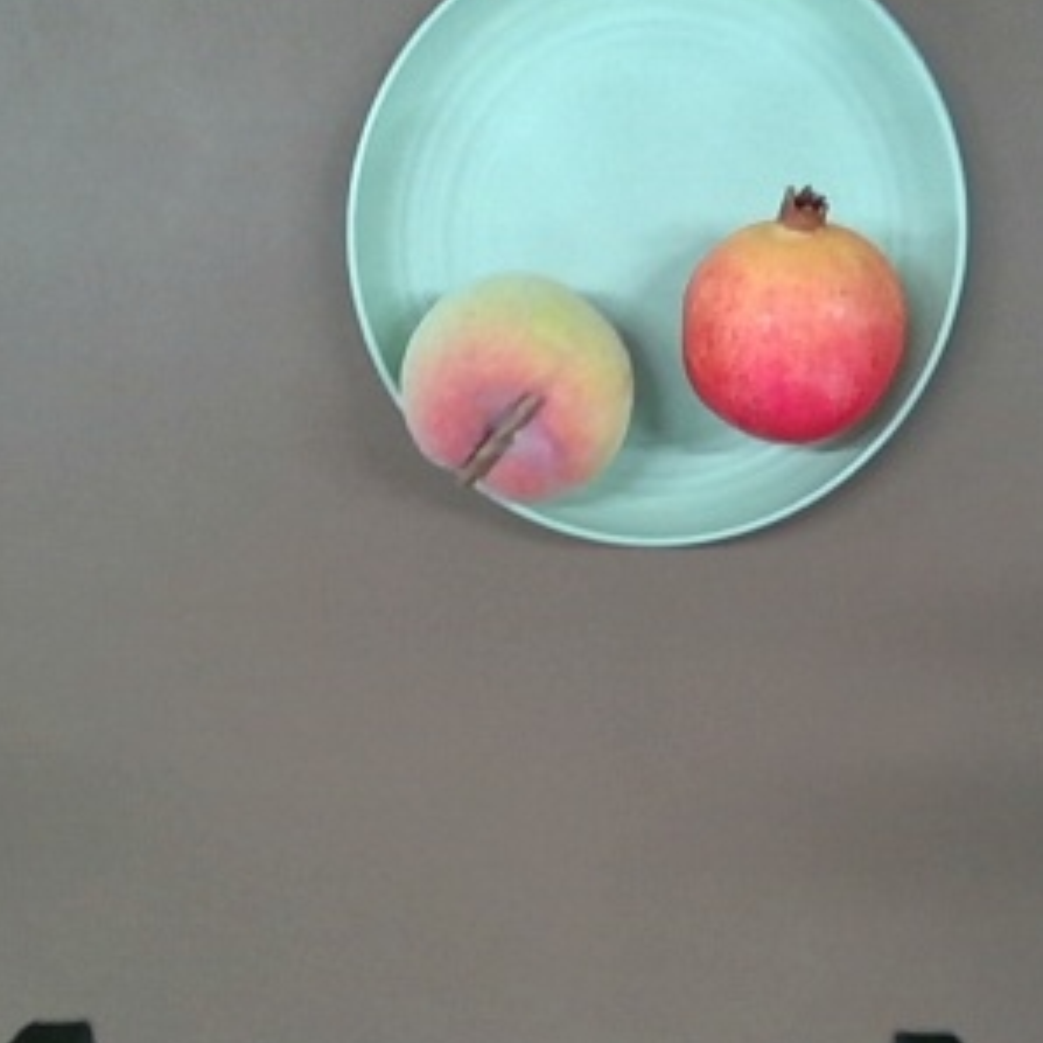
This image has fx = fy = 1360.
Would a leftward swipe starting at the pomegranate-like fruit located at (x=792, y=309), as seen by the camera, head toward the peach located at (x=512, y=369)?
(A) no
(B) yes
Answer: B
After img = np.flipud(img), which side of the pomegranate-like fruit located at (x=792, y=309) is the peach on, left or right?
(A) right
(B) left
Answer: B
